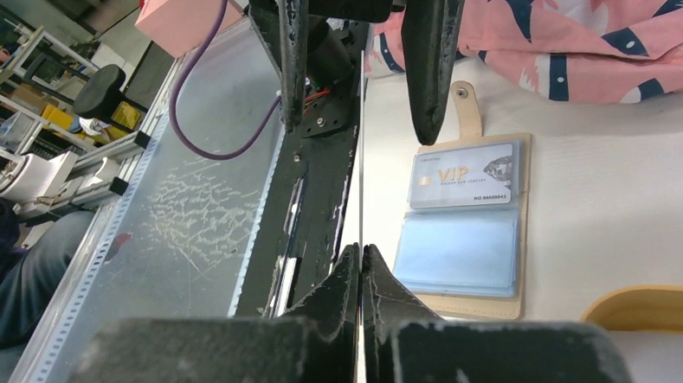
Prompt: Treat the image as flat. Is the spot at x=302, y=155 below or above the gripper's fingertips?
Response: Above.

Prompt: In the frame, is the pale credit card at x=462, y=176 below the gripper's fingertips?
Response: No.

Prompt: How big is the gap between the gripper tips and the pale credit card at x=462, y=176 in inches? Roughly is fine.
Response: 8 inches.

